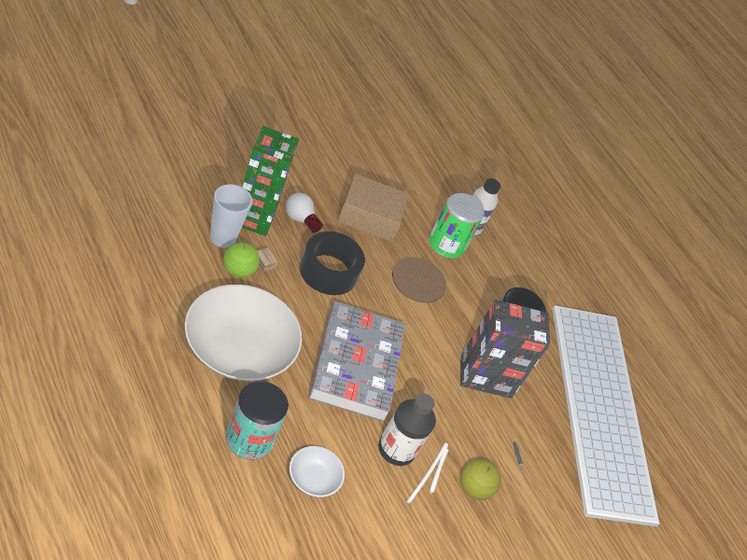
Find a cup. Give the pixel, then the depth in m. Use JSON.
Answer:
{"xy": [229, 214], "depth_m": 1.708}

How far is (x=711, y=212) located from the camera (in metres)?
2.27

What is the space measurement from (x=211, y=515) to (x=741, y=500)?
0.93 metres

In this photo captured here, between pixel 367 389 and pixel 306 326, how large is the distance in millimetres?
167

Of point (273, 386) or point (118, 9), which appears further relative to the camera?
point (118, 9)

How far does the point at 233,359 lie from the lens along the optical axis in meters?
1.64

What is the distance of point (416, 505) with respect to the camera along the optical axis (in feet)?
5.14

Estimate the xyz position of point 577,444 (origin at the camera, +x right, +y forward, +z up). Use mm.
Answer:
(346, 1718, -280)

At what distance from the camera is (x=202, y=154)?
1917 millimetres

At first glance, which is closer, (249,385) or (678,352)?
(249,385)

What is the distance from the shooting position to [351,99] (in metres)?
2.15

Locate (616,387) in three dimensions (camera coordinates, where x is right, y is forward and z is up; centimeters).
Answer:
(43.8, 182.2, -19.4)

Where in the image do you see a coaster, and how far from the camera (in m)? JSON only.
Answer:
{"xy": [419, 280], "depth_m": 1.867}

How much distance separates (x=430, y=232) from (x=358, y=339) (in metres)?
0.35

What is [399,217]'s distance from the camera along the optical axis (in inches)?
74.28

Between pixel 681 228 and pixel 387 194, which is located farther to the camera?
pixel 681 228

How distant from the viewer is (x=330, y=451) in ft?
5.10

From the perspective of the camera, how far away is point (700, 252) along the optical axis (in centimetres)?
216.7

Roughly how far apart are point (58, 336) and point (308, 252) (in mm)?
446
